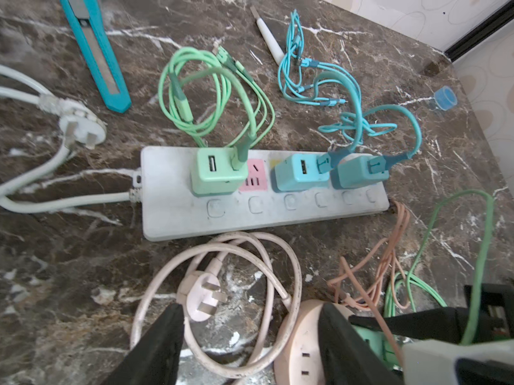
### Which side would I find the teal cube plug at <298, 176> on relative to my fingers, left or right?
right

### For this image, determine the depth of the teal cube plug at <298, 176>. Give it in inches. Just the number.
7.5

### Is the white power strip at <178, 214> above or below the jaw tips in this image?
Above

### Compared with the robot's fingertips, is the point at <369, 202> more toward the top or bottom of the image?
Top

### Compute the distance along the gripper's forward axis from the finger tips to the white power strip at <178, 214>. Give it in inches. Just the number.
3.9

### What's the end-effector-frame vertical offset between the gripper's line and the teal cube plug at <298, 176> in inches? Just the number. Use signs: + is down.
-0.6

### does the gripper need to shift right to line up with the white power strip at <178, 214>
Nope

